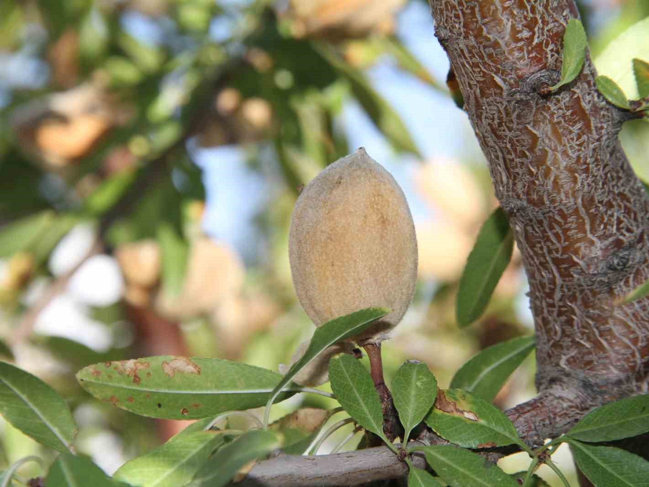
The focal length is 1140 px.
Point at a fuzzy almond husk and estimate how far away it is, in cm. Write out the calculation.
Pixel: (354, 244)
Edges: (348, 156), (360, 342)
Span in pixels = sqrt((360 - 348)^2 + (342 - 156)^2) = 186 px
Actual span: about 3.8 cm
Distance from the camera = focal length * actual span / span in pixels = 1140 * 3.8 / 186 = 23.3 cm
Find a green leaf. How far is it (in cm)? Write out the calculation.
Pixel: (180, 386)
Edges: (79, 382), (291, 395)
Span in pixels = sqrt((291 - 79)^2 + (395 - 382)^2) = 212 px
Actual span: about 4.4 cm
Distance from the camera = focal length * actual span / span in pixels = 1140 * 4.4 / 212 = 23.7 cm
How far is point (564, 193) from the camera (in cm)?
24.7
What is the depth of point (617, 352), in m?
0.261
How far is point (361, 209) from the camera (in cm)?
23.1
